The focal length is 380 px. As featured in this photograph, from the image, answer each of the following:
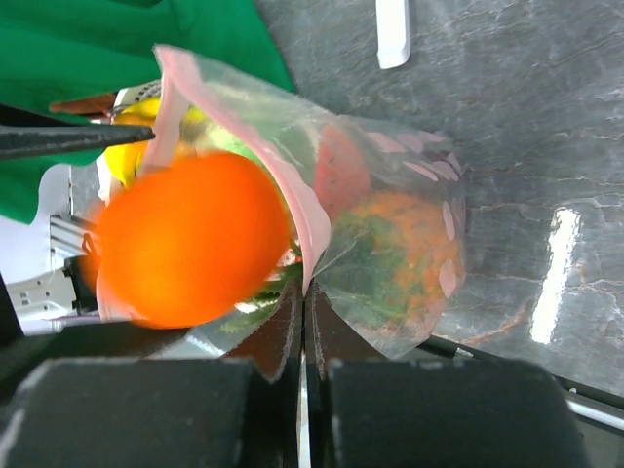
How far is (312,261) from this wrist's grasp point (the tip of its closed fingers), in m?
0.015

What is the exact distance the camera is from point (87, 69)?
387 millimetres

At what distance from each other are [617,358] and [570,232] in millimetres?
121

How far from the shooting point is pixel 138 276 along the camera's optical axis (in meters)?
0.134

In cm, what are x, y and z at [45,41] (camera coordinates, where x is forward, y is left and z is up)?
(35.1, 24.6, 18.0)

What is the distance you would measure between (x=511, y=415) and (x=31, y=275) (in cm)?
100.5

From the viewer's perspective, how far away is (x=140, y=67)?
0.427 metres

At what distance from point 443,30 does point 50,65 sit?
38.6 cm

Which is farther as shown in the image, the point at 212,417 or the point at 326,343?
the point at 326,343

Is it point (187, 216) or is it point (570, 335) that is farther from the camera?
point (570, 335)

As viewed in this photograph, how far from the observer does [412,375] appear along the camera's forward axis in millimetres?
33

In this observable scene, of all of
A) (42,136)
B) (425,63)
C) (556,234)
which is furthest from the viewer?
(425,63)

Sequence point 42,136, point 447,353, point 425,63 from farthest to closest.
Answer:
point 447,353
point 425,63
point 42,136

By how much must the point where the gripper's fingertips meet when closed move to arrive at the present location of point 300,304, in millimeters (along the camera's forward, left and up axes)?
(-33, 1, 0)

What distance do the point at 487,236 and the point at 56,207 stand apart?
0.854m

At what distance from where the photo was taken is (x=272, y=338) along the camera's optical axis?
3.47 inches

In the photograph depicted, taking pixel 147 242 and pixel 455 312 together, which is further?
pixel 455 312

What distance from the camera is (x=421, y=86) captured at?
40.2 cm

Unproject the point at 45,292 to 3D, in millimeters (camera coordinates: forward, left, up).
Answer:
(506, 355, -78)

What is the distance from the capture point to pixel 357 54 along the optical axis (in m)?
0.433

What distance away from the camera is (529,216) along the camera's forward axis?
366 millimetres

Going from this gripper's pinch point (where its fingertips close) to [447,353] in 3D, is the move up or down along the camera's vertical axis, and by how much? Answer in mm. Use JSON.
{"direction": "down", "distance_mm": 112}

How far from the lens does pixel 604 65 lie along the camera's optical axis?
1.064 feet

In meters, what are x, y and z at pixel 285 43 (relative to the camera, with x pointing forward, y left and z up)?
(0.479, 0.031, 0.242)

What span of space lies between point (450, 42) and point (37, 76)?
1.322ft

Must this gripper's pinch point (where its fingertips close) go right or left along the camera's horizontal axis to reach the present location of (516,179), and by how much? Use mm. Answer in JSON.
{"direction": "right", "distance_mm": 202}

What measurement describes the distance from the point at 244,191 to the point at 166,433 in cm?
11.9
